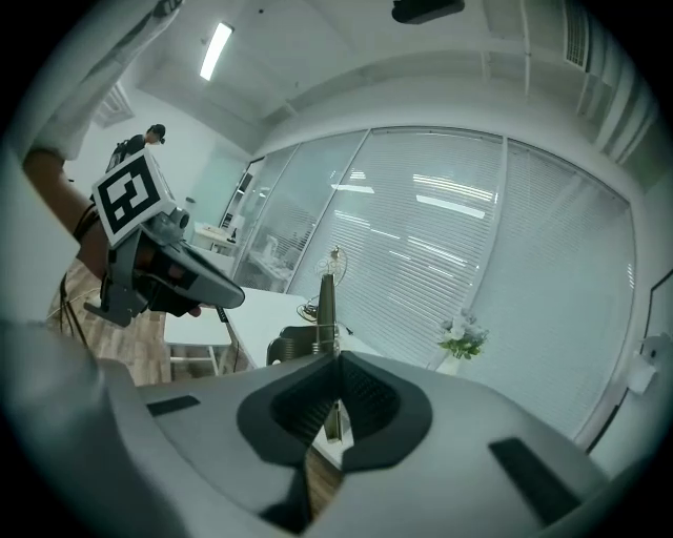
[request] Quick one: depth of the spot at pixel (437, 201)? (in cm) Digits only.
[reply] 77.8
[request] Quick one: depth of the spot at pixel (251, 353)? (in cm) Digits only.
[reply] 38.2
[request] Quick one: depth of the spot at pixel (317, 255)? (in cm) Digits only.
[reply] 116.5
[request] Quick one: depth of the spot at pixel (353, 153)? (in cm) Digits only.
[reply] 119.1
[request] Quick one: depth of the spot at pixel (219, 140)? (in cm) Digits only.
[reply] 223.1
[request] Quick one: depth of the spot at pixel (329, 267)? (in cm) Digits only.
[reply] 74.0
